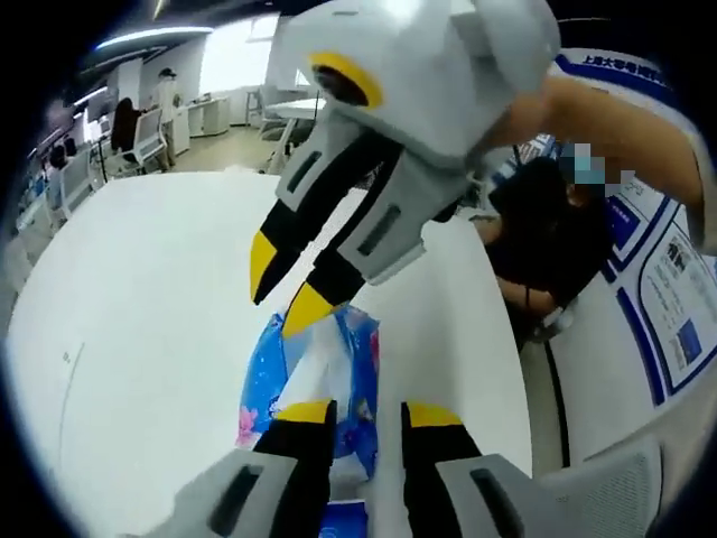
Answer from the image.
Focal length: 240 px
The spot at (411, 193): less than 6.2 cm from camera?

nope

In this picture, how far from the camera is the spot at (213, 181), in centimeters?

37.8 cm.

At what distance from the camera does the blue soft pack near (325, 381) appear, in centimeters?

13.6 cm from the camera.

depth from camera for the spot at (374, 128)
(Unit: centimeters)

7.9 cm from the camera.

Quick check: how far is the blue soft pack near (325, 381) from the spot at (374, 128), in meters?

About 0.137 m, straight-line.

